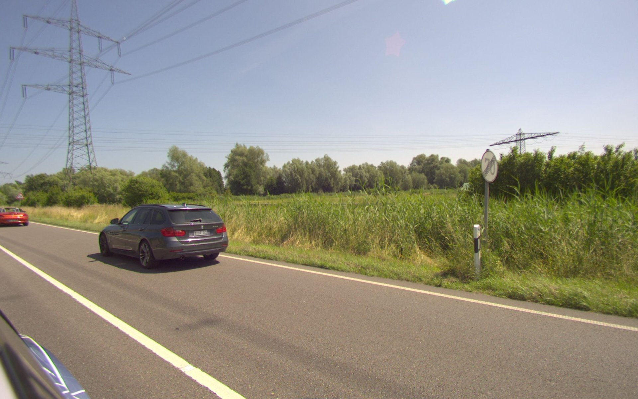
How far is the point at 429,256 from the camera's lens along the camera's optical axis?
8396mm

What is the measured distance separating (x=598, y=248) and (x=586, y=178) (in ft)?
25.7

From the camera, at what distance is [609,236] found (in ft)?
20.6

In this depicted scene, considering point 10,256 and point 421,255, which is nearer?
point 421,255

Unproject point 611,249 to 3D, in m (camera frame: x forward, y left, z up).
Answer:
(6.46, -5.81, -0.97)

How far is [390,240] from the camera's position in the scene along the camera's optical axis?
9317 mm

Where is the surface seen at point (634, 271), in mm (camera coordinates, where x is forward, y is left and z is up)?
(5763, -5578, -1240)

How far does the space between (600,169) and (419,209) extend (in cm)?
821

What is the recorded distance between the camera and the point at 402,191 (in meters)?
10.4

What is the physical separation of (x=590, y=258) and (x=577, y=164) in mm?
8276

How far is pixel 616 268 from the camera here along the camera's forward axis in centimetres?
609

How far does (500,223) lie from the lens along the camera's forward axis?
858cm

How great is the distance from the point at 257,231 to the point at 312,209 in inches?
152

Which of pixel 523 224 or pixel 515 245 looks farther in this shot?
pixel 515 245

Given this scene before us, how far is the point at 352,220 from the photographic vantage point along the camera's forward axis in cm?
1026

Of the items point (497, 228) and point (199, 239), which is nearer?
point (199, 239)

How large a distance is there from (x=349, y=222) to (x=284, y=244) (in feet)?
7.44

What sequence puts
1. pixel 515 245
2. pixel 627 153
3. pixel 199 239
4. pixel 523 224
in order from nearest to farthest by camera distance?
pixel 199 239
pixel 523 224
pixel 515 245
pixel 627 153

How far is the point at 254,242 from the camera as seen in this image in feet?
22.6

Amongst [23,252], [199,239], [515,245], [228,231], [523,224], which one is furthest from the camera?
[23,252]

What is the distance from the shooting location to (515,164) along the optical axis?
13.8 metres

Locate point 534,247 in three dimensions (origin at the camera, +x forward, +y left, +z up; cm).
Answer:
(731, -486, -105)

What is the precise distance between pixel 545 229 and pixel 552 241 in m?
0.36
